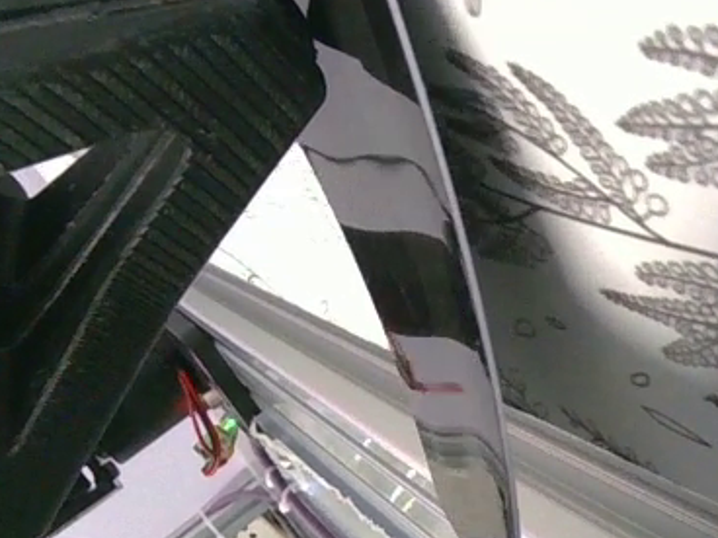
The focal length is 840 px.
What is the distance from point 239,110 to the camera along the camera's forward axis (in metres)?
0.091

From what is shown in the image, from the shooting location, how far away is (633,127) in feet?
0.200

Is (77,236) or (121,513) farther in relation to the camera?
(121,513)

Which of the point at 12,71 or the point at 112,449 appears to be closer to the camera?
the point at 12,71

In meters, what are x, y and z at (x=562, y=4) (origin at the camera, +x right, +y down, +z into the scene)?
(0.015, -0.019, 0.060)

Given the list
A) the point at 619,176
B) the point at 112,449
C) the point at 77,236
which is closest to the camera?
the point at 619,176

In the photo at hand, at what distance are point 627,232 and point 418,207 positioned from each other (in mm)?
26

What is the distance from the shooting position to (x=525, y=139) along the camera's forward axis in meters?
0.075

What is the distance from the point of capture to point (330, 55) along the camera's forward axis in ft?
0.300

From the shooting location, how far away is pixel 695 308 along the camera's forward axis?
0.068 m

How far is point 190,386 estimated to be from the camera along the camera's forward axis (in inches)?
18.29

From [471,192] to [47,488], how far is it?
0.070m

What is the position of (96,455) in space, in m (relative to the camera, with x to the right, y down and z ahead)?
(-0.132, 0.097, 0.460)

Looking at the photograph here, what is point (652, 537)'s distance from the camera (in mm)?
105

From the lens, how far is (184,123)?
0.090 meters

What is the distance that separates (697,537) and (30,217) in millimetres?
99

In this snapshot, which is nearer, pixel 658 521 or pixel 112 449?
pixel 658 521

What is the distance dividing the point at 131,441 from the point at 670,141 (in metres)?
0.438

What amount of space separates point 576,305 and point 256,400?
0.349 m

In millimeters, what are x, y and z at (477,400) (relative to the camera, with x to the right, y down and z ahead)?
(15, 16, 102)

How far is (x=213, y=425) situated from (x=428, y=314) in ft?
1.226

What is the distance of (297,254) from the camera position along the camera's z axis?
0.577ft

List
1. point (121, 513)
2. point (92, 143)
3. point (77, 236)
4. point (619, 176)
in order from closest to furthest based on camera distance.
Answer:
point (619, 176) < point (92, 143) < point (77, 236) < point (121, 513)
